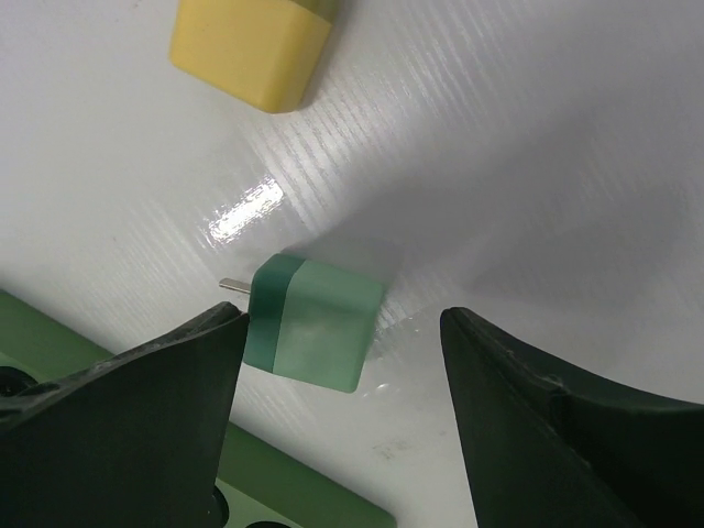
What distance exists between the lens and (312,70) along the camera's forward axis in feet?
0.476

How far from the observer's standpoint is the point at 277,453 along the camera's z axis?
20.6 centimetres

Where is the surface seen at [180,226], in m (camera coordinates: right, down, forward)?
(-0.070, -0.015, 0.180)

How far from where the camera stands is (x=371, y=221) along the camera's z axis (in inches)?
6.47

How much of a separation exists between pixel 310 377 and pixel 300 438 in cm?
5.9

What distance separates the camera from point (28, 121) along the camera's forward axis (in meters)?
0.179

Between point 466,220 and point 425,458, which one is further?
point 425,458

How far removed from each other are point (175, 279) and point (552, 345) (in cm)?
15.9

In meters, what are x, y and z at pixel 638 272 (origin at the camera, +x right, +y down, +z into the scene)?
(0.103, 0.004, 0.152)

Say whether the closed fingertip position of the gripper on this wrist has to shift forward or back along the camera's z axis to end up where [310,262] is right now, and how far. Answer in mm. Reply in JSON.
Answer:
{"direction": "forward", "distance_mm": 20}

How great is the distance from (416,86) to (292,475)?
0.573ft

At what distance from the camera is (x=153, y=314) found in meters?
0.197

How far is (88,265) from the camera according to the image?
0.196m

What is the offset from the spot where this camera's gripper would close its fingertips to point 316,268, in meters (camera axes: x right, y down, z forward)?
(-0.010, -0.016, 0.015)

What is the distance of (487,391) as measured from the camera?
102mm

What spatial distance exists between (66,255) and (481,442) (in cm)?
19.2

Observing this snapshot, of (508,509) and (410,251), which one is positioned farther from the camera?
(410,251)

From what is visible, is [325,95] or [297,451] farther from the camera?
[297,451]

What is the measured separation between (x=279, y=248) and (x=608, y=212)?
121 millimetres

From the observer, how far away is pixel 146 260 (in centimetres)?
18.9

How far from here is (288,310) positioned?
152 mm

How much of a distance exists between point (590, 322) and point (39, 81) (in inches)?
9.32

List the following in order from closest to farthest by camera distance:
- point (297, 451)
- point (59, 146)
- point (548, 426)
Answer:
point (548, 426) < point (59, 146) < point (297, 451)

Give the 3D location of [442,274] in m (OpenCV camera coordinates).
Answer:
(0.036, 0.005, 0.166)

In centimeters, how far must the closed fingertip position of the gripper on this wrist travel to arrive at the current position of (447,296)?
4.5

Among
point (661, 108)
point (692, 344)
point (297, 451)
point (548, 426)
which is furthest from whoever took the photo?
point (297, 451)

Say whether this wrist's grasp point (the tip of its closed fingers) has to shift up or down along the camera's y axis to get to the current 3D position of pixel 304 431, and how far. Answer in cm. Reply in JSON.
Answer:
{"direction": "down", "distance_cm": 6.1}
